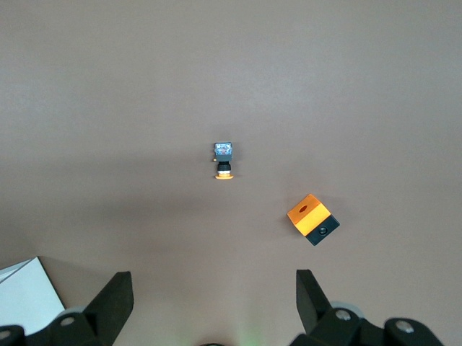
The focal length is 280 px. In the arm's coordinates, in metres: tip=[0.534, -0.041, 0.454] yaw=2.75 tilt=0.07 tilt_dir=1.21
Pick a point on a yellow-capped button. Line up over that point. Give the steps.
Yellow-capped button: at (225, 159)
Spot straight below the gripper: (225, 165)
Error right in the image ≈ 0.001 m
Error up in the image ≈ 0.012 m
Image right, in the arm's axes = (cos(yaw), sin(yaw)) = (cos(2.75), sin(2.75)) = (-0.924, 0.382)
Image up, in the arm's axes = (-sin(yaw), cos(yaw)) = (-0.382, -0.924)
Move = error right × image right + error up × image up = 0.001 × (-0.924, 0.382) + 0.012 × (-0.382, -0.924) = (-0.006, -0.011) m
New position = tip + move = (0.534, -0.041) + (-0.006, -0.011) = (0.528, -0.052) m
Length of the move = √((-0.006)² + (-0.011)²) = 0.013 m
Lined up before moving (within 0.02 m)? 0.013 < 0.02, so yes
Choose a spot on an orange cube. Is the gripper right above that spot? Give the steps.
Orange cube: at (312, 218)
Spot straight below the gripper: (225, 165)
Error right in the image ≈ 0.175 m
Error up in the image ≈ -0.105 m
Image right, in the arm's axes = (cos(yaw), sin(yaw)) = (cos(2.75), sin(2.75)) = (-0.924, 0.382)
Image up, in the arm's axes = (-sin(yaw), cos(yaw)) = (-0.382, -0.924)
Move = error right × image right + error up × image up = 0.175 × (-0.924, 0.382) + (-0.105) × (-0.382, -0.924) = (-0.122, 0.164) m
New position = tip + move = (0.534, -0.041) + (-0.122, 0.164) = (0.412, 0.123) m
Length of the move = √((-0.122)² + 0.164²) = 0.204 m
Lined up (within 0.02 m)? 0.204 ≥ 0.02, so no
